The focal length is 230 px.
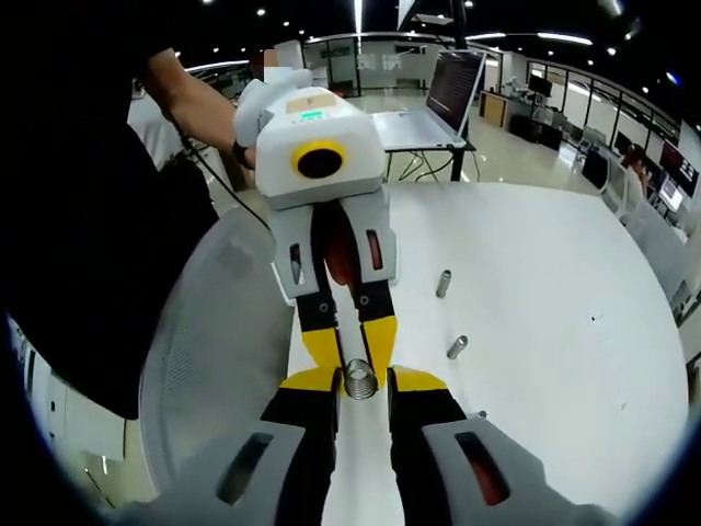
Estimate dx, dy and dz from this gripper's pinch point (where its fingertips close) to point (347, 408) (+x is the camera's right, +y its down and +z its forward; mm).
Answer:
(-20, 123, 141)

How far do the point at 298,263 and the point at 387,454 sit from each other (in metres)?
0.259

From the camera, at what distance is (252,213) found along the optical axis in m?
0.372

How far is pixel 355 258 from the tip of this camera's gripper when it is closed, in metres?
0.074

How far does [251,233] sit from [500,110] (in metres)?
5.271

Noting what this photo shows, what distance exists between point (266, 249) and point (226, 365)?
0.204 metres

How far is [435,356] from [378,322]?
0.217 meters

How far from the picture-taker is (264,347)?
343mm

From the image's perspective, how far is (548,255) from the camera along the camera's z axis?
399 millimetres

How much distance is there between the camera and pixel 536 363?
265 millimetres

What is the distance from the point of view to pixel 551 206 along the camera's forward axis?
52.1cm

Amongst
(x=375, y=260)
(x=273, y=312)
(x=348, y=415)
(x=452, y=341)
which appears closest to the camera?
(x=375, y=260)

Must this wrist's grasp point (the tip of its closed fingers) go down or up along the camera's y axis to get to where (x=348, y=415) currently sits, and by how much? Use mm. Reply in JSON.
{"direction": "down", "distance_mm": 131}

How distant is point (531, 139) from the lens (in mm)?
3184

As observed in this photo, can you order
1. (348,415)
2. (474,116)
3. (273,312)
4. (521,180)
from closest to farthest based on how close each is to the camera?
(348,415)
(273,312)
(521,180)
(474,116)

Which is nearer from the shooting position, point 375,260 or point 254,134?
point 254,134

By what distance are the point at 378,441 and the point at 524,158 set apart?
12.533 ft

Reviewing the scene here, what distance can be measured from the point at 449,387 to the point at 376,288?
22.9 centimetres

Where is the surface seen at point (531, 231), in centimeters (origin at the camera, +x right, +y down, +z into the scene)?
(42.4, -9.0, 45.2)

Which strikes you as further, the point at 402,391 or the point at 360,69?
the point at 360,69

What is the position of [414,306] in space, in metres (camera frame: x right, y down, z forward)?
(0.088, 0.061, 0.361)

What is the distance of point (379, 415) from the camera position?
0.257 m

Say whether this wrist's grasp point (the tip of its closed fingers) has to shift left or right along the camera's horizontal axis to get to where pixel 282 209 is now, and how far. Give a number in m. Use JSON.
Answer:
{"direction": "left", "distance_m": 0.055}

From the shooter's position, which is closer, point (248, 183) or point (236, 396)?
point (236, 396)

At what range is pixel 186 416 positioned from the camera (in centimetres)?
17.7

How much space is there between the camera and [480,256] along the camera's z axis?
1.362 feet

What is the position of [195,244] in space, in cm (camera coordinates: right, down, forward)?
(-23.2, -3.3, 26.8)
